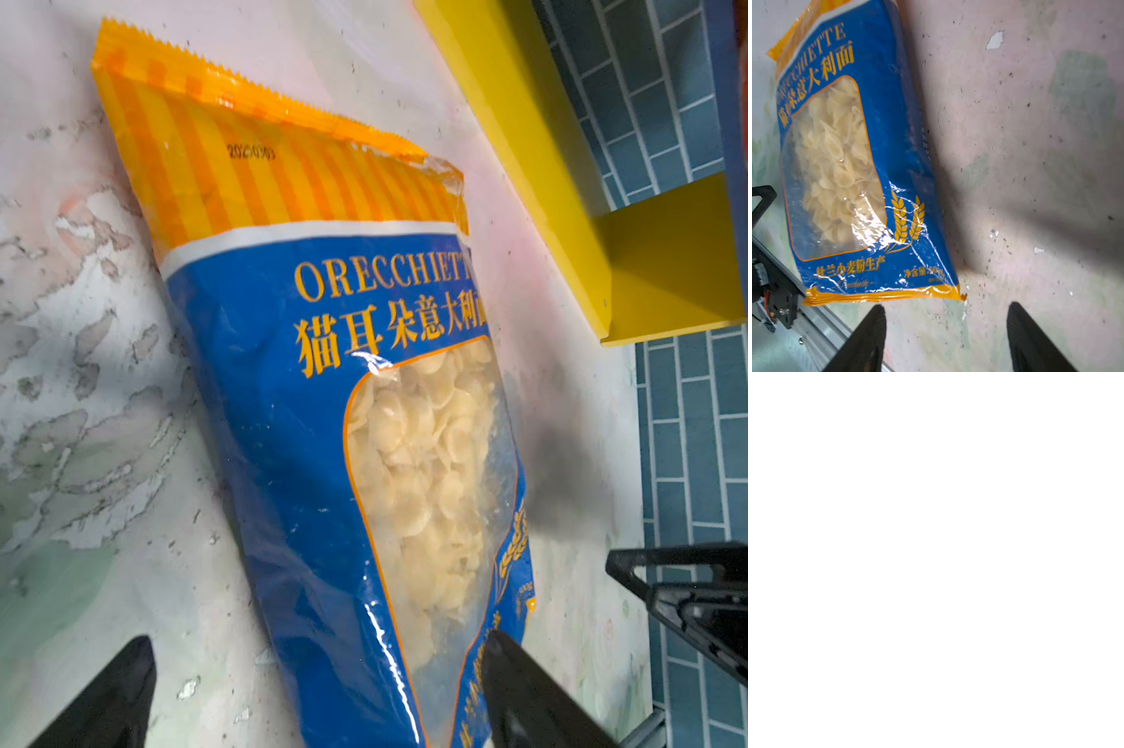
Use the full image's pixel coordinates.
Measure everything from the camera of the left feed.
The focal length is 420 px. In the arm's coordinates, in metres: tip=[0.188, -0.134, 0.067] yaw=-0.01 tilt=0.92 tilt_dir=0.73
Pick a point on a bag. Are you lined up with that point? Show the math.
Bag: pixel (349, 421)
Where the gripper would land if lowered straight down: (179, 591)
Offset right in the picture ≈ 0.030 m
Offset up in the picture ≈ 0.051 m
Picture right, in the arm's axes = (cos(yaw), sin(yaw)) = (cos(-0.01), sin(-0.01)) = (1.000, -0.010)
Picture up, in the arm's axes = (-sin(yaw), cos(yaw)) = (0.010, 1.000)
Move = offset right × picture right + offset up × picture up = 0.030 × (1.000, -0.010) + 0.051 × (0.010, 1.000) = (0.031, 0.051) m
Goal = tip + move = (0.188, -0.134) + (0.031, 0.051) = (0.219, -0.083) m
Length of the move = √(0.031² + 0.051²) = 0.060 m
Lined up (within 0.02 m)? 0.060 ≥ 0.02, so no
